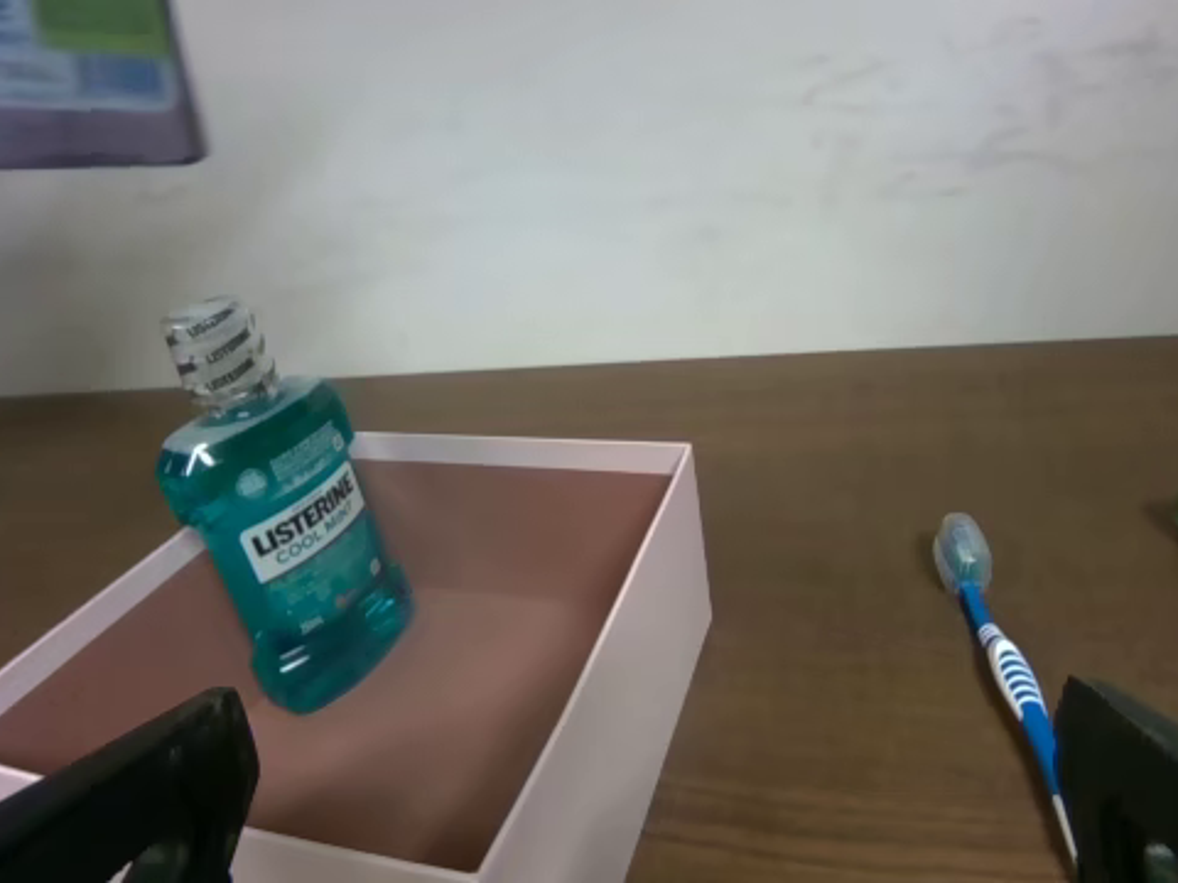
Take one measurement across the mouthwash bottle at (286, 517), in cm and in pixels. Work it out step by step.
Physical size: about 17.2 cm
Edge pixels: (182, 309), (365, 673)
Apparent size = sqrt((365 - 182)^2 + (673 - 309)^2) = 407 px
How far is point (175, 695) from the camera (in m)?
0.314
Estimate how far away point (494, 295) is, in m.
0.645
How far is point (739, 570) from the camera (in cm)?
39.7
